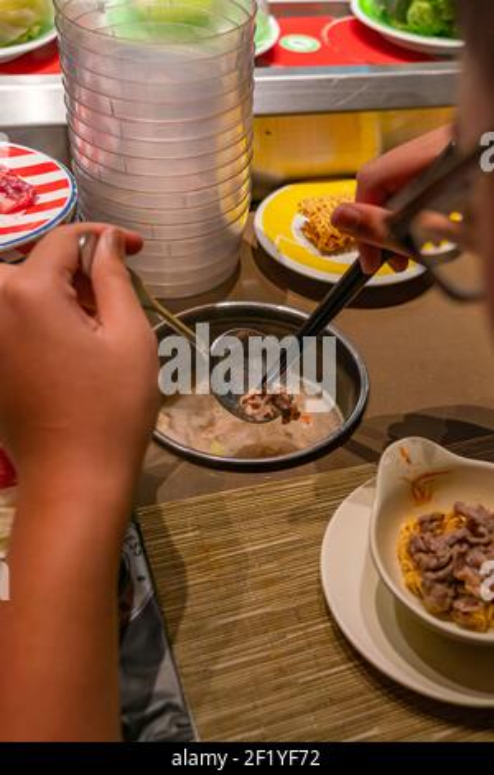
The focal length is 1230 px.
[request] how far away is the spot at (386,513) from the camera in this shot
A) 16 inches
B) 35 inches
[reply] B)
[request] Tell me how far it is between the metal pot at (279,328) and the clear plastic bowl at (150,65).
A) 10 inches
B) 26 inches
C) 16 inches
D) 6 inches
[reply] A)
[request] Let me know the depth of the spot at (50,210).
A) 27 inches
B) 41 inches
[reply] B)
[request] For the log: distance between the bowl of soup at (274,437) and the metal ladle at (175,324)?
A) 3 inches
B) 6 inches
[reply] B)
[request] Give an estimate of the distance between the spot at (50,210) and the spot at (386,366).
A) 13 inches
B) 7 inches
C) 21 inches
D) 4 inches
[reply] A)
